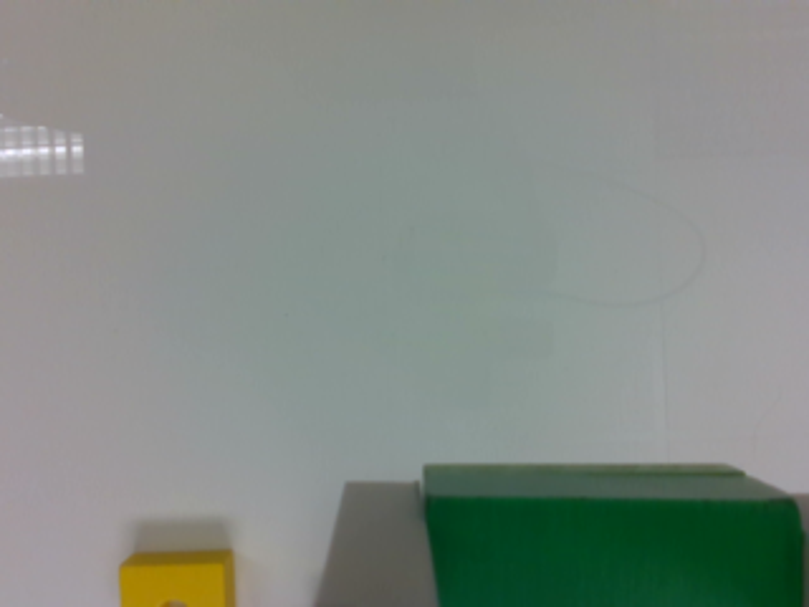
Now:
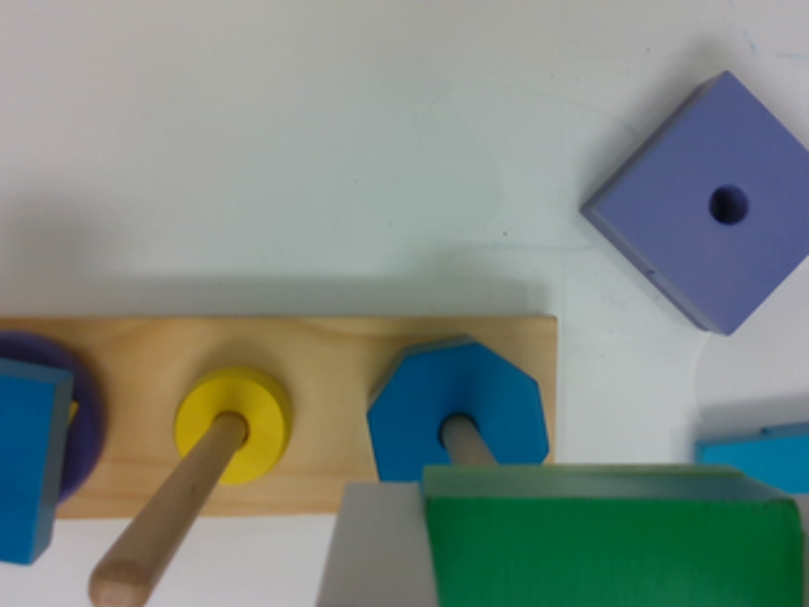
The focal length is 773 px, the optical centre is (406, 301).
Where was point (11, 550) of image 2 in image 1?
out of view
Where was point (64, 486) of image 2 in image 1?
out of view
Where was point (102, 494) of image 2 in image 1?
out of view
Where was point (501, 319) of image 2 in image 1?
out of view
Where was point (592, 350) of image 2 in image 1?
out of view
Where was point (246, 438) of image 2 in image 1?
out of view
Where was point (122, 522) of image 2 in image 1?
out of view
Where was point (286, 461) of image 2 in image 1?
out of view
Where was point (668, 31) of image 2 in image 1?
out of view
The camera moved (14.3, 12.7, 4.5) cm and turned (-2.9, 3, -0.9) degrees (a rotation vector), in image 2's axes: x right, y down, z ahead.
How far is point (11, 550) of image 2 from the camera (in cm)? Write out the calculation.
Match in image 1: out of view, so can't triangulate
Depth by eye: about 27.9 cm
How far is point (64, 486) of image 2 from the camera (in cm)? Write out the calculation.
Match in image 1: out of view, so can't triangulate
Depth by eye: about 31.5 cm
